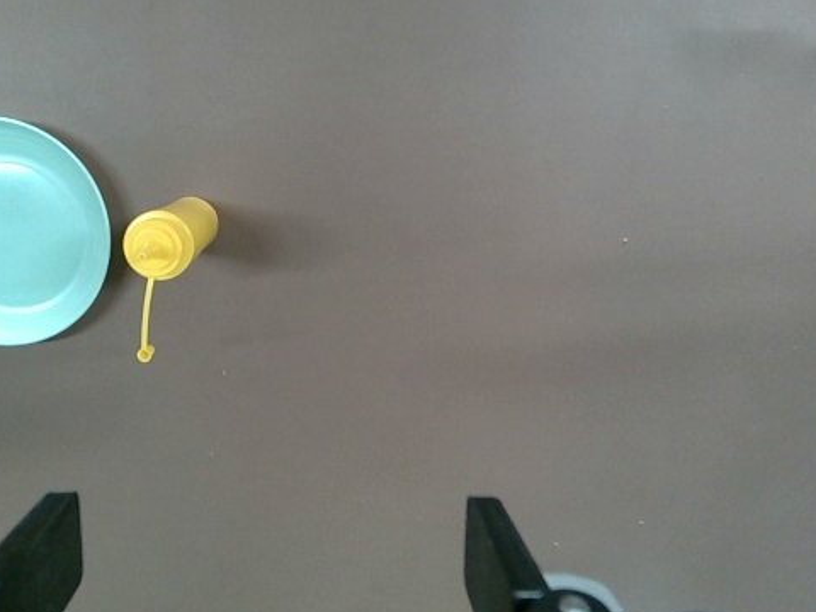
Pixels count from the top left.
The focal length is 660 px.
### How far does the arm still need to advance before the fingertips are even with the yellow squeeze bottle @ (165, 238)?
Looks like 27.9 centimeters.

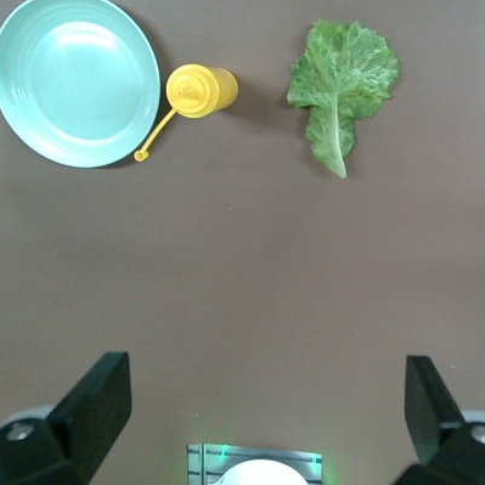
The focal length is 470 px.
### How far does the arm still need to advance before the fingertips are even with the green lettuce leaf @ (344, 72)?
Looks like 38.7 centimeters.

